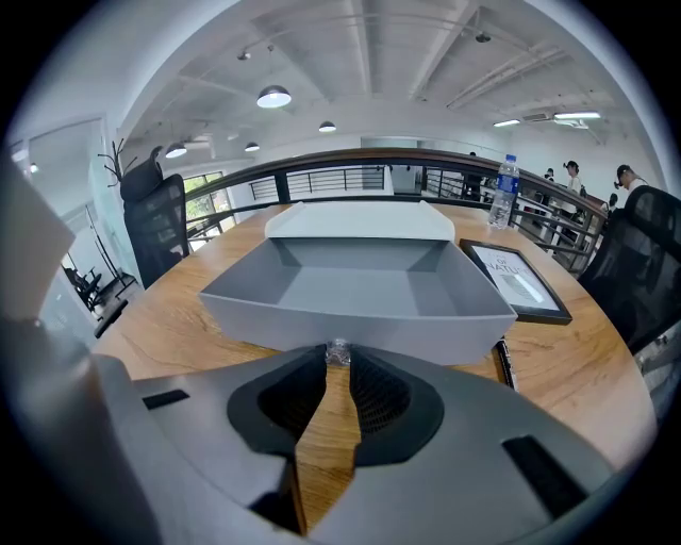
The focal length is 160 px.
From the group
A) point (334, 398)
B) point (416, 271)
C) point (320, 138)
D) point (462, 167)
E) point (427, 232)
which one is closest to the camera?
point (334, 398)

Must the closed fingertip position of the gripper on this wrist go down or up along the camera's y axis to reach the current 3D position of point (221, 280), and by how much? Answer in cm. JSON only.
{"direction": "up", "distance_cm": 4.1}

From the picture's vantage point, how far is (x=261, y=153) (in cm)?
511.5

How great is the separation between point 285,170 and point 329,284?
2.617ft

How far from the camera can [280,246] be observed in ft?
0.724

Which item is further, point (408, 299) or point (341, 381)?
point (408, 299)

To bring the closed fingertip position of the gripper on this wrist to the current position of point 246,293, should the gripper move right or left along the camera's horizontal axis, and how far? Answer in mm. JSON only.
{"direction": "left", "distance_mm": 96}

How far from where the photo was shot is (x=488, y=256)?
240mm

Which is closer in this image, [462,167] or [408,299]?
[408,299]

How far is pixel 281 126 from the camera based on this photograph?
4266 millimetres

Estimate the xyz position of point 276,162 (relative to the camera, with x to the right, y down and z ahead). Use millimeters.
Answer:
(-339, -560, 716)

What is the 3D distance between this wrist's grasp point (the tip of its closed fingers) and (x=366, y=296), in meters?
0.083

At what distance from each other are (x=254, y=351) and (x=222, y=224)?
683.1 cm

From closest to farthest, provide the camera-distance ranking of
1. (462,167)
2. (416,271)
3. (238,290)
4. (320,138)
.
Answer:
(238,290) → (416,271) → (462,167) → (320,138)

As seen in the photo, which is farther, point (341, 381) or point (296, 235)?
point (296, 235)

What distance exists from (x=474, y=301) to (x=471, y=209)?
2.262 ft

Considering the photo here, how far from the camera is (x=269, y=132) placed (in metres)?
4.433

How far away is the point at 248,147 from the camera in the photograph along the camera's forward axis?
13.816 ft

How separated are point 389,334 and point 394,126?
248.95 inches

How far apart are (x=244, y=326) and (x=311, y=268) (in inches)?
4.93

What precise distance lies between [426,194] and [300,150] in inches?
189.93

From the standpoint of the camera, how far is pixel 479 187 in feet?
8.457

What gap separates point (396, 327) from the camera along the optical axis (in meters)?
0.102

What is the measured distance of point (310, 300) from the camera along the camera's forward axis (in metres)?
0.177

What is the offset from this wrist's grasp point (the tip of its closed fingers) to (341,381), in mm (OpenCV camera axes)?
(7, 38, 7)

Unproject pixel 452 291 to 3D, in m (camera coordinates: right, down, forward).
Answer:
(0.125, 0.025, 0.156)

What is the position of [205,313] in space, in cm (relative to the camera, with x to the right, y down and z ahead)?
(-18.9, 6.2, 18.1)
